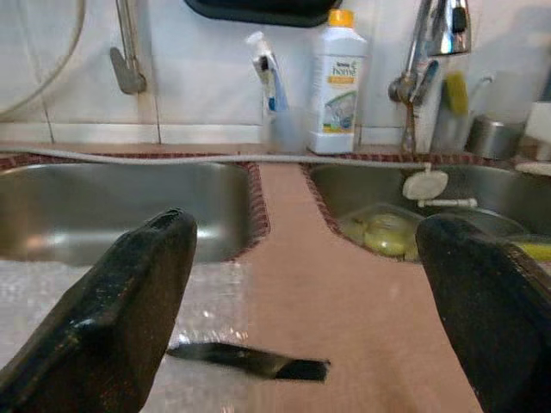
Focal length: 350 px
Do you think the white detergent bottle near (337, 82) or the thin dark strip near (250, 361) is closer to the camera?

the thin dark strip

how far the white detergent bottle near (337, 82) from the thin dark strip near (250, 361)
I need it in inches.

around 18.5 inches

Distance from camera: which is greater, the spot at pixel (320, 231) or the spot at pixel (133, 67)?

the spot at pixel (133, 67)

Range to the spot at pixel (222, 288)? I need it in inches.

around 9.6 inches

